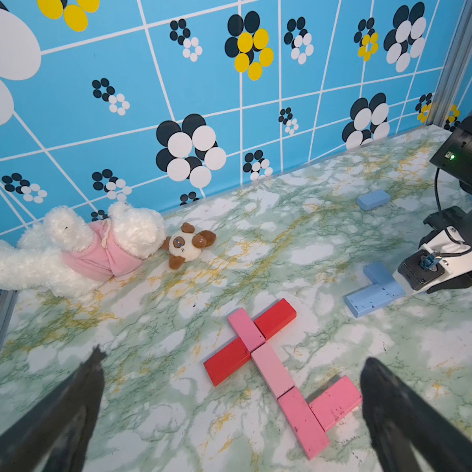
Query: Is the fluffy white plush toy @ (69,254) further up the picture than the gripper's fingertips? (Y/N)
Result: Y.
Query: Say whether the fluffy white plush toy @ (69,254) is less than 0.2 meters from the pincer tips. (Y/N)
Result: N
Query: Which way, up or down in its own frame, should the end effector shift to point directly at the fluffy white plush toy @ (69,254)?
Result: You'd move down.
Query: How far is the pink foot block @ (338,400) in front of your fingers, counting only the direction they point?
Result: About 13.0 centimeters, forward only.
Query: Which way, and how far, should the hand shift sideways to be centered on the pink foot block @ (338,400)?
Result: Close to 13.4 centimeters right.
